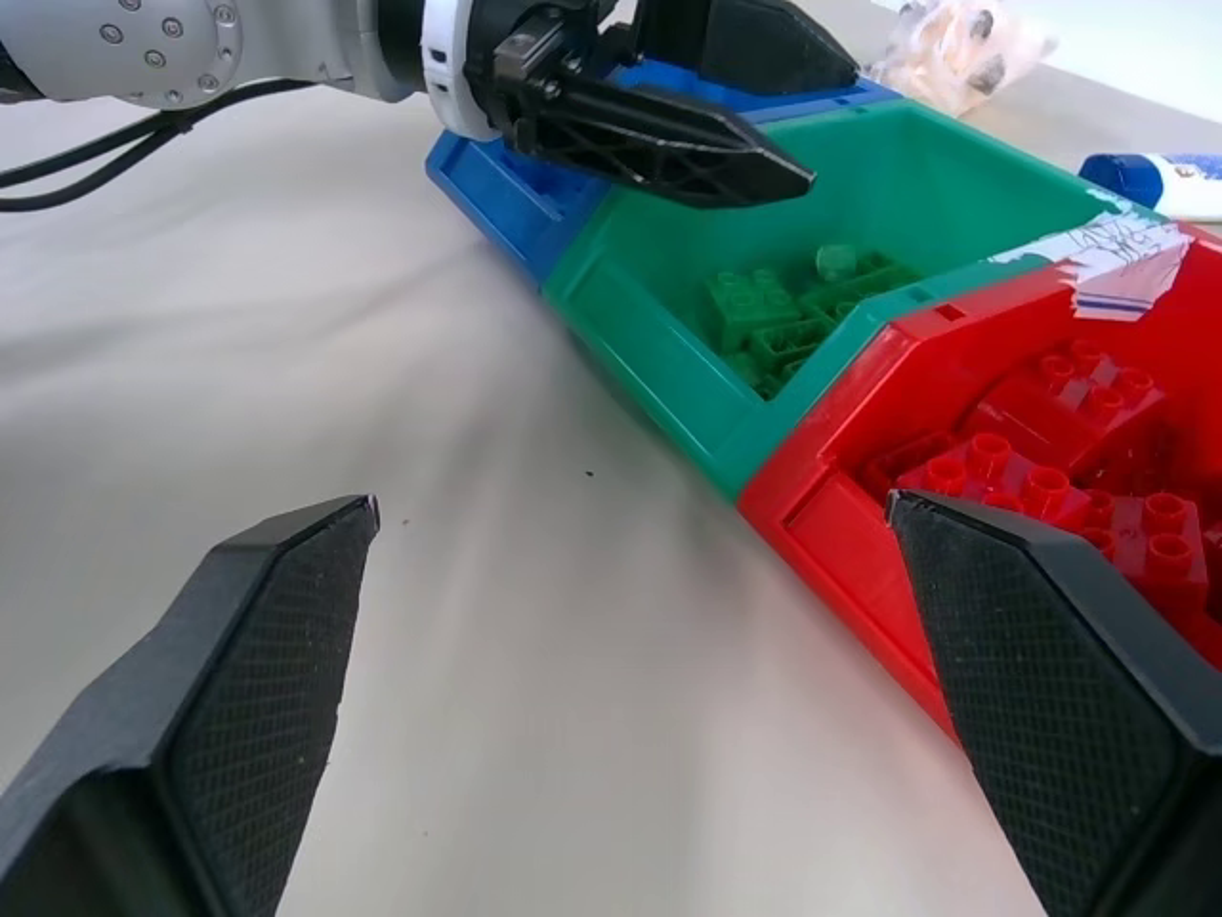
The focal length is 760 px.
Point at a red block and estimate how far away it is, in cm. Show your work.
Pixel: (982, 469)
Opposite edges: (937, 458), (1087, 495)
Size in the image = sqrt((1087 - 937)**2 + (495 - 458)**2) = 154 px
Actual size ~ 3.9 cm
Distance = focal length * actual size / size in the image = 760 * 3.9 / 154 = 19.2 cm
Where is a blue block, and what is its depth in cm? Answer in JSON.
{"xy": [531, 205], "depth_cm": 28.3}
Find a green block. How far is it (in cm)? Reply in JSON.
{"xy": [923, 191], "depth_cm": 31.5}
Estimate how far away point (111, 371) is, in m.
0.278
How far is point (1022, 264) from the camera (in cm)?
21.0
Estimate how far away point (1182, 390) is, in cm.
23.4
